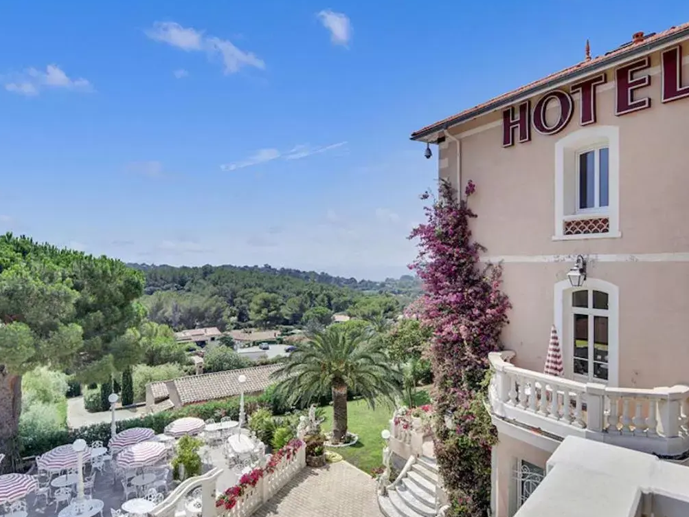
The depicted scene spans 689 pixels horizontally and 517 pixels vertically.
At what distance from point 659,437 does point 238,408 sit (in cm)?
2309

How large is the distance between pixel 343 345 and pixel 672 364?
13.7 m

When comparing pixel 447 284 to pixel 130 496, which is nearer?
pixel 447 284

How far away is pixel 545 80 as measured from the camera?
940cm

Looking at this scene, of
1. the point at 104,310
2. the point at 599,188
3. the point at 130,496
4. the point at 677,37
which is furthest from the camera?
the point at 104,310

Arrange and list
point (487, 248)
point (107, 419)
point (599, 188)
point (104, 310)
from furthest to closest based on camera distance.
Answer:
point (107, 419)
point (104, 310)
point (487, 248)
point (599, 188)

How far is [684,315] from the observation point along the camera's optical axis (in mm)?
7912

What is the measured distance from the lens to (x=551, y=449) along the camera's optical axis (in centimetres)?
828

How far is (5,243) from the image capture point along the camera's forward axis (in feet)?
65.8

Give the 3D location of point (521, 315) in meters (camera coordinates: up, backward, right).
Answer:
(-1.41, -10.54, 4.39)

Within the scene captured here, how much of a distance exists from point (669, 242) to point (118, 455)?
745 inches

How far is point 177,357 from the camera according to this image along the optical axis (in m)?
54.4

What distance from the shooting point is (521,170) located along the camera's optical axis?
1046 cm

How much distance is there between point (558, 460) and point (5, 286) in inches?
801

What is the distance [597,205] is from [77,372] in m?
20.7

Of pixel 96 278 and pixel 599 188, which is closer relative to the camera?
pixel 599 188

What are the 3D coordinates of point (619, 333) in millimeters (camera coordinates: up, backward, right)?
(-1553, -8719, 5658)

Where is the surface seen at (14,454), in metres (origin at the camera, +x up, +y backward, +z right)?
(-8.64, -19.06, -14.48)

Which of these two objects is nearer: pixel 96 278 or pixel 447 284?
pixel 447 284

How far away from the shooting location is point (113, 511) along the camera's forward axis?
1450cm

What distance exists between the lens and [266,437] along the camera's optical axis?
67.2 ft

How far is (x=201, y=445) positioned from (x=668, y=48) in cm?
2160

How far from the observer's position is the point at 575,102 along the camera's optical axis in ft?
30.8
